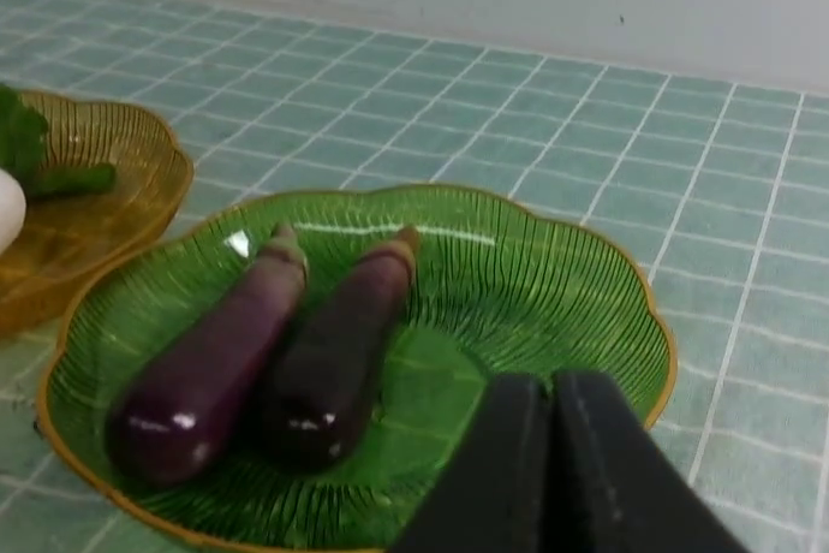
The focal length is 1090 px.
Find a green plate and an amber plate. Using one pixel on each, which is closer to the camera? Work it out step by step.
Green plate: pixel (532, 297), depth ≈ 52.1 cm
Amber plate: pixel (84, 231), depth ≈ 57.8 cm
Comparison: 52.1 < 57.8
Closer: green plate
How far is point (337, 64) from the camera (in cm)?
80.1
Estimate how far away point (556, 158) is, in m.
0.674
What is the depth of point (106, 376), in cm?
44.0
